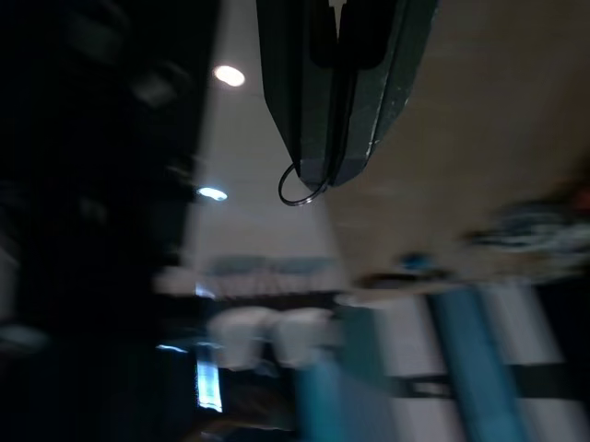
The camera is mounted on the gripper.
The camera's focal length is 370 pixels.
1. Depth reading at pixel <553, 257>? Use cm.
87.3 centimetres
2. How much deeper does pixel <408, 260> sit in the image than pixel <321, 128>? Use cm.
82.9 centimetres
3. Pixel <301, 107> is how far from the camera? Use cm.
7.5 centimetres
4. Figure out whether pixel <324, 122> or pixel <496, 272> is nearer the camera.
Pixel <324, 122>
